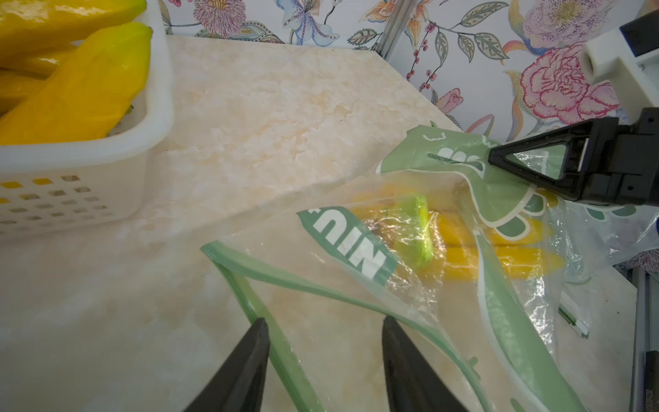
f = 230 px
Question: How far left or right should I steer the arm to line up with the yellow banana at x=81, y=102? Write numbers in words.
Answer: left: one hundred thirty-two millimetres

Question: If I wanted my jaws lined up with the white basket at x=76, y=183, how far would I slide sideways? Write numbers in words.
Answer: left: one hundred thirty-nine millimetres

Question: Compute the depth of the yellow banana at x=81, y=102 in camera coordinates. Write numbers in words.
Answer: one hundred twenty-four millimetres

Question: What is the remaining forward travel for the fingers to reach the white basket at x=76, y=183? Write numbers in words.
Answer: fifty-six millimetres

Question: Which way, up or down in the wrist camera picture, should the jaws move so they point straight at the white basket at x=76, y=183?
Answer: up

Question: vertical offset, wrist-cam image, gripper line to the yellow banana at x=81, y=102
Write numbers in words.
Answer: up: seventy-six millimetres

